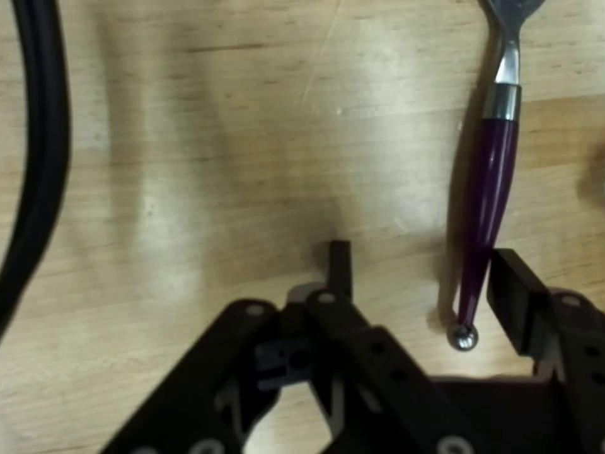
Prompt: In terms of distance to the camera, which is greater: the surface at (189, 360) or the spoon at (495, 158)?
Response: spoon at (495, 158)

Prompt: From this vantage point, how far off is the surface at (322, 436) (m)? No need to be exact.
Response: 0.17

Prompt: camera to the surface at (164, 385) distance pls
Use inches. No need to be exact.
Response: 4

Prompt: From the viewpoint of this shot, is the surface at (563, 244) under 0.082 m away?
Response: Nope.

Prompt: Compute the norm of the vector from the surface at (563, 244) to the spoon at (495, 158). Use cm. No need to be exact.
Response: 5

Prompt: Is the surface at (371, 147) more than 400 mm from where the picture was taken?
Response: Nope.

